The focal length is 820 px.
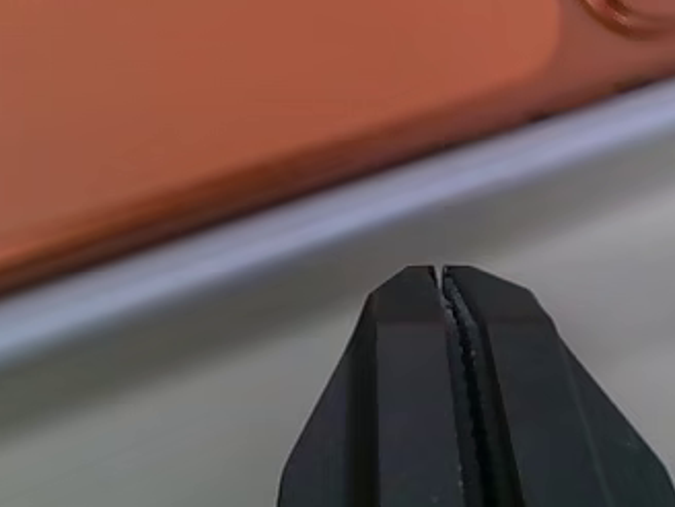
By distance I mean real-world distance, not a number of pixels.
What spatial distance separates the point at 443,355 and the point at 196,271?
0.143 ft

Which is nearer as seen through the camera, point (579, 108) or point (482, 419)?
point (482, 419)

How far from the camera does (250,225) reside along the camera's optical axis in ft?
0.35

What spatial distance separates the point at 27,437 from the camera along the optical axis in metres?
0.10

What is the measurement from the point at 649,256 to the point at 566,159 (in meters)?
0.02

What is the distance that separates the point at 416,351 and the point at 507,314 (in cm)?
1.1

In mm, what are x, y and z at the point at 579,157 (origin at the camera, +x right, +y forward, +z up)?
(37, 122, 15)

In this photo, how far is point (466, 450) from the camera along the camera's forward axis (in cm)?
6.6

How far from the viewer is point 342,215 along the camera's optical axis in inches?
4.29

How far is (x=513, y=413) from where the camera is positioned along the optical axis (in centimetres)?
6.6

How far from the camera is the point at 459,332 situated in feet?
0.26

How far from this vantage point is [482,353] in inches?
2.90

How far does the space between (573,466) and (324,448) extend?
2.0 cm

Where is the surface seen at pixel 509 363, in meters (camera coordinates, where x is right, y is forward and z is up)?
(0.015, 0.071, -0.010)

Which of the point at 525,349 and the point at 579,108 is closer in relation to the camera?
the point at 525,349

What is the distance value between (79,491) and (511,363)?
6.1cm

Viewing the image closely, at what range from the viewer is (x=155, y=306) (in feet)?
0.35

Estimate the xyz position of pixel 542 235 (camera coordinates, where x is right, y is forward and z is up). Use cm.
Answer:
(3.1, 12.0, 0.3)

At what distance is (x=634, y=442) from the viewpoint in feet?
0.22

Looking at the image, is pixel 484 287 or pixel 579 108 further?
pixel 579 108
